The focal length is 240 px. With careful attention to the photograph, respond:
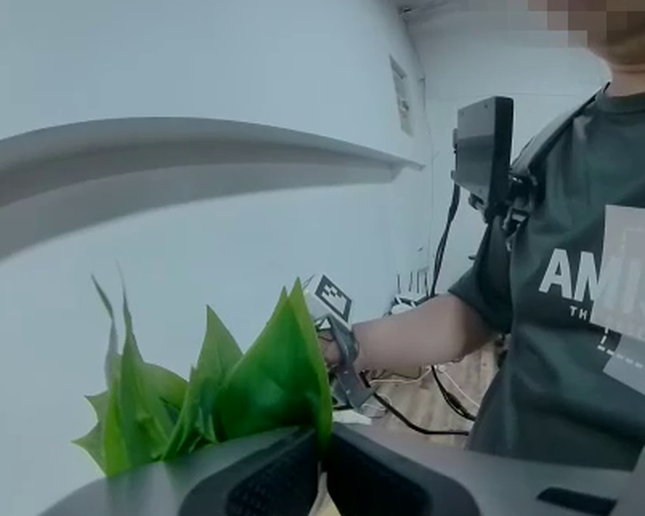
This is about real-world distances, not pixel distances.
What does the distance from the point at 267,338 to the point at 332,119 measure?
925 mm

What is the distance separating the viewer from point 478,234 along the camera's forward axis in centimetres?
207.6

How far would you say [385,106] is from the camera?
1339 millimetres

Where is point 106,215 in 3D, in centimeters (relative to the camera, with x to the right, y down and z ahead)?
(-44.7, -11.0, 41.4)

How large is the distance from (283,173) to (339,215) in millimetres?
408

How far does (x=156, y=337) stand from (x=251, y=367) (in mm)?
561

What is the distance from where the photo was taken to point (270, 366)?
0.094 meters

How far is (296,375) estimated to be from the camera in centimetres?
9.1

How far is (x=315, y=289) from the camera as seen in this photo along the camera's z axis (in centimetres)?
26.6

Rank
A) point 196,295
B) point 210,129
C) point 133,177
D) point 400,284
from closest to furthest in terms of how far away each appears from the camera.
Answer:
point 133,177, point 210,129, point 196,295, point 400,284

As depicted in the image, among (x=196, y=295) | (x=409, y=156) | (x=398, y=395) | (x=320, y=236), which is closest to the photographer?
(x=196, y=295)

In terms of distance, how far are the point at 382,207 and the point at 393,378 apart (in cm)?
123.1

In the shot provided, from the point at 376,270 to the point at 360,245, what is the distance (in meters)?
0.298

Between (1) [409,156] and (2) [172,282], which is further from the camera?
(1) [409,156]

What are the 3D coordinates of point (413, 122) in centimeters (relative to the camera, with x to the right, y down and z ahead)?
(73.5, -114.1, 188.3)

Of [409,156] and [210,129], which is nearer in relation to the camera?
[210,129]

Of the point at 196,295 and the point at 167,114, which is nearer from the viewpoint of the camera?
the point at 167,114

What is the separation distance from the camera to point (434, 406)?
1263 millimetres

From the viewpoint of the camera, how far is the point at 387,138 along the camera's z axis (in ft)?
4.350

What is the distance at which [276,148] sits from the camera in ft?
2.743

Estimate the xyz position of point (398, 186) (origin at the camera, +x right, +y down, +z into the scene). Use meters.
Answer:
(0.608, -0.588, 1.930)

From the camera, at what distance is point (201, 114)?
436mm

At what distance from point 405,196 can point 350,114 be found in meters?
1.227
